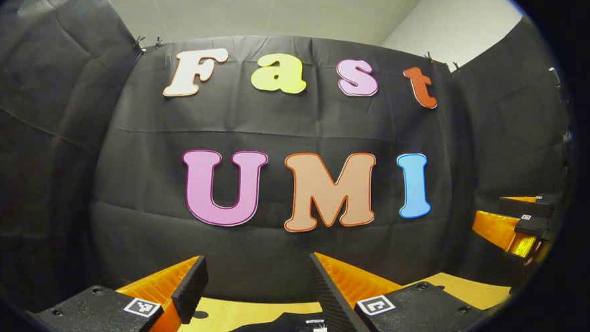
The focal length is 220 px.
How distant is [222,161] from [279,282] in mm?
542

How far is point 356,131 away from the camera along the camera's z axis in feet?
2.584

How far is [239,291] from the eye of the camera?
24.05 inches

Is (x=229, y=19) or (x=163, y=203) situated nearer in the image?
(x=163, y=203)

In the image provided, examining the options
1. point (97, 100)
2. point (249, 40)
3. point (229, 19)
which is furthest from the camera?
point (229, 19)

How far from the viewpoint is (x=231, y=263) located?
632 mm

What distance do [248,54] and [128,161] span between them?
798mm

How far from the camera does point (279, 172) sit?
0.722 m

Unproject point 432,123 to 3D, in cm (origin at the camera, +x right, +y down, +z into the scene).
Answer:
(67.0, -21.2, 83.1)

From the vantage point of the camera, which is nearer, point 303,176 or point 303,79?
point 303,176

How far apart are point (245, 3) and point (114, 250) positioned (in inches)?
99.91

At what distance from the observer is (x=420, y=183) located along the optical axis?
28.90 inches

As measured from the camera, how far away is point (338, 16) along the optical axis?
1.600 m

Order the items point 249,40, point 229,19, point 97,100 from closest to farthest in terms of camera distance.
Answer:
point 97,100
point 249,40
point 229,19

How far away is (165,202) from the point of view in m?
0.650

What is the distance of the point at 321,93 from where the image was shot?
2.730 ft

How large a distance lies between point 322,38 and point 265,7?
52.36 inches

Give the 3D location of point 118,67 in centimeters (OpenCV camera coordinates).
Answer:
(-84.5, -55.3, 64.5)

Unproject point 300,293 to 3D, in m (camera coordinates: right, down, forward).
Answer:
(0.044, 0.526, 0.639)

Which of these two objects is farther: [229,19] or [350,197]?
[229,19]

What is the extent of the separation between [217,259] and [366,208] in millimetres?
558

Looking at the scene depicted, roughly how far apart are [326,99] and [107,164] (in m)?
1.002

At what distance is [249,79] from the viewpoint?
0.829 metres
